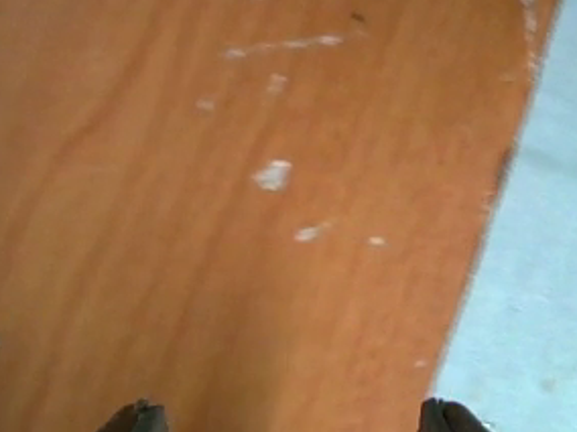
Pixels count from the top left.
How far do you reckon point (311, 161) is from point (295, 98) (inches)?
0.5 in.

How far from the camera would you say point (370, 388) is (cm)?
13.9 cm.

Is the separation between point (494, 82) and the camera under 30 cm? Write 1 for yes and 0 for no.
1

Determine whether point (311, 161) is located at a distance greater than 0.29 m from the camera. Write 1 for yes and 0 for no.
0

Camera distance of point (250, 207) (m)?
0.144 m.

